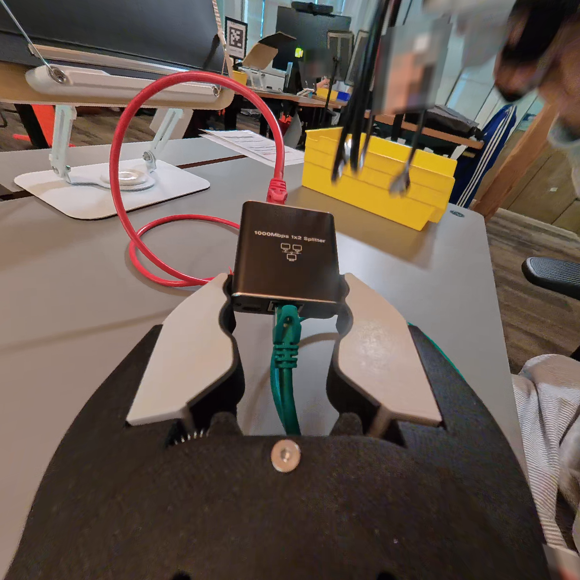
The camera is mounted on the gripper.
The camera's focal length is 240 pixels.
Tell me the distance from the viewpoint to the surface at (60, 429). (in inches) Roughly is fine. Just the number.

6

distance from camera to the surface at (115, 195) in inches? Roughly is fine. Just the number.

7

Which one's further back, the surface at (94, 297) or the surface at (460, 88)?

surface at (460, 88)

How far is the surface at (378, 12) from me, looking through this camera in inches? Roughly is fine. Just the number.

6

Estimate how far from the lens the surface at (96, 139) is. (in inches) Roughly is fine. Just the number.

103

